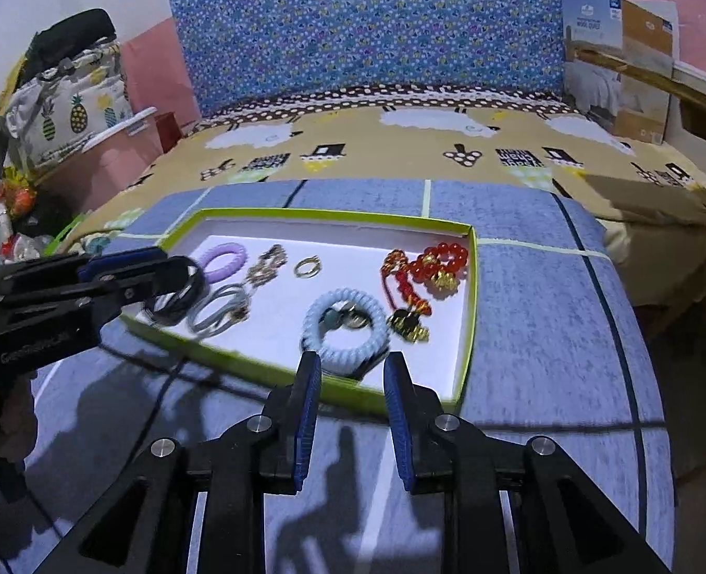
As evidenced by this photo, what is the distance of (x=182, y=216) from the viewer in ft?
1.26

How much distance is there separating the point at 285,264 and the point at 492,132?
0.71 meters

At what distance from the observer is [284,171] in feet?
1.99

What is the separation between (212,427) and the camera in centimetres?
16.9

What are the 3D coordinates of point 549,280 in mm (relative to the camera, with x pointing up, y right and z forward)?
(5, 158, 223)

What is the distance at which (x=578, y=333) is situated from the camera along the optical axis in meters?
0.18

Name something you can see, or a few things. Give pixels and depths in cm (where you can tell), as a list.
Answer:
- blue-grey checked blanket (534, 307): 20.7 cm
- pale blue coiled bracelet (345, 330)

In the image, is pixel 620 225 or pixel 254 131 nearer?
pixel 620 225

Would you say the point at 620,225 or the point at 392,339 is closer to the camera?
the point at 392,339

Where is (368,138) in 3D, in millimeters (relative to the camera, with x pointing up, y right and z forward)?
(357, 37, 717)

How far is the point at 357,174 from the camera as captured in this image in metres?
0.56

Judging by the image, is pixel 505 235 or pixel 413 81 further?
pixel 413 81

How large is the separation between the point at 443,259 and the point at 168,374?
220 mm

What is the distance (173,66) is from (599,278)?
1.72m

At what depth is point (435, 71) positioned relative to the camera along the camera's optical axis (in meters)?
1.06

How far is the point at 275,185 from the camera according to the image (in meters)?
0.40

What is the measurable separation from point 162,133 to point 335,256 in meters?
1.30

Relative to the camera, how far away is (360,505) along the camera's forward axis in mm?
133
